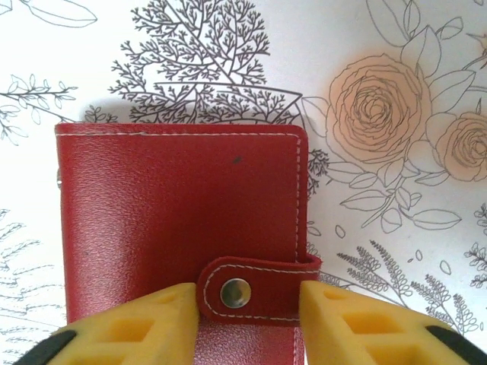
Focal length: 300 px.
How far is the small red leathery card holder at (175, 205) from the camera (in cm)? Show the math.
Actual span ~ 7.5 cm
Opposite edges: (63, 244), (306, 244)
Apparent span = 306 - 63 = 243 px
Depth = focal length * actual span / apparent span = 300 * 7.5 / 243 = 9.3 cm
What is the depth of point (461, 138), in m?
0.112
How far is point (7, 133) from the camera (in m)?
0.096
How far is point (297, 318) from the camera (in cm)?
8.9
